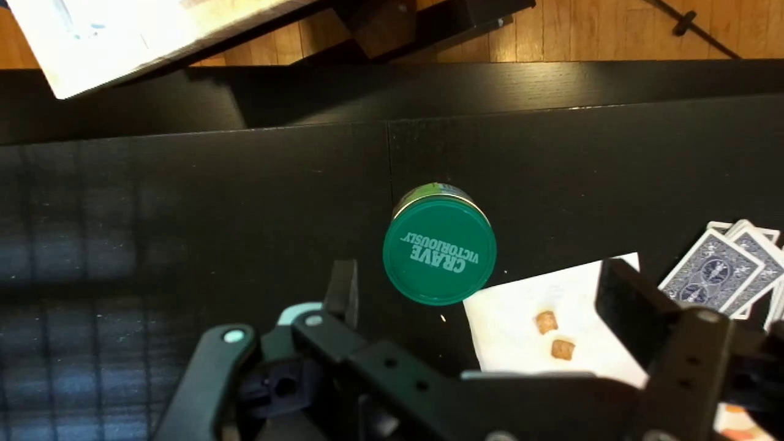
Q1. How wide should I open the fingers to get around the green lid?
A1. Around 87 millimeters.

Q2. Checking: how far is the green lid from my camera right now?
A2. Around 347 millimeters.

